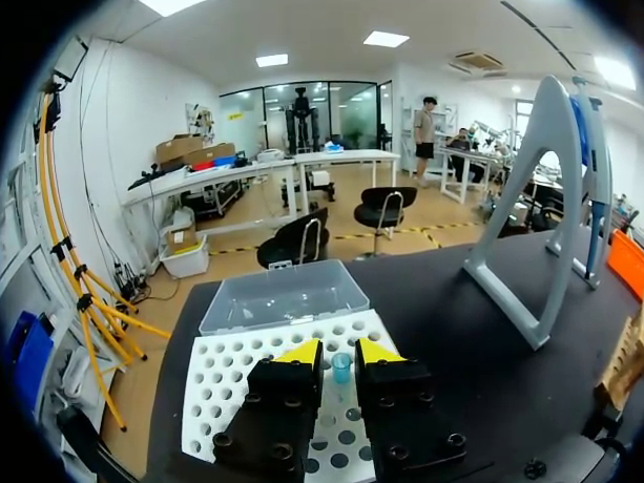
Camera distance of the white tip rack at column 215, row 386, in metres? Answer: 0.094 m
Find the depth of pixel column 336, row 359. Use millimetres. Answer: 97 mm
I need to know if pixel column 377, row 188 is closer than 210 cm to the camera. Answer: Yes
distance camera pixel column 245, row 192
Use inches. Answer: 147.7 in
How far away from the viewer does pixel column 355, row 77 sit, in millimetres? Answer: 4421 mm
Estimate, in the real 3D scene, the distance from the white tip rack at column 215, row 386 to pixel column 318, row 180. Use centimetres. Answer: 300.0 cm
